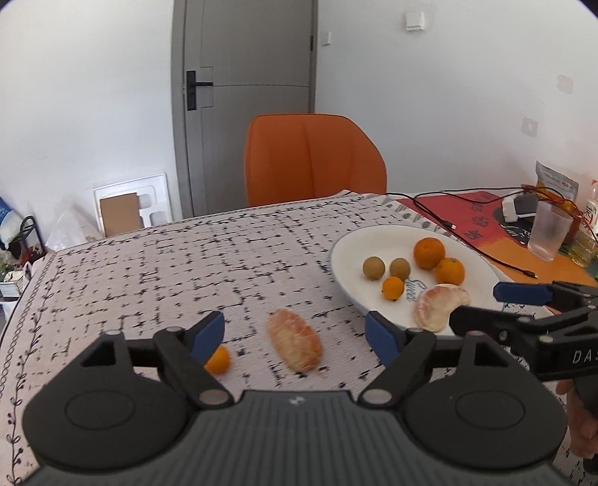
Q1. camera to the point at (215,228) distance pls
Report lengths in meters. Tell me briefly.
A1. The depth of the point at (215,228) is 0.421 m.

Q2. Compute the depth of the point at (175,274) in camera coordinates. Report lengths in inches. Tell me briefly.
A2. The point at (175,274) is at a depth of 12.3 in.

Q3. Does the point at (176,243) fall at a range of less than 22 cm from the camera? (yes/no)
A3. No.

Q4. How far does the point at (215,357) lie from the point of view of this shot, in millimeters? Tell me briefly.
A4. From where the picture was taken, the point at (215,357) is about 199 mm away.

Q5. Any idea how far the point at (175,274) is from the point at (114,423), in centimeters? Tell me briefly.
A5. The distance of the point at (175,274) from the point at (114,423) is about 29.1 cm.

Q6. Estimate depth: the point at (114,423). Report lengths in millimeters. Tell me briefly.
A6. The estimated depth of the point at (114,423) from the camera is 42 mm.

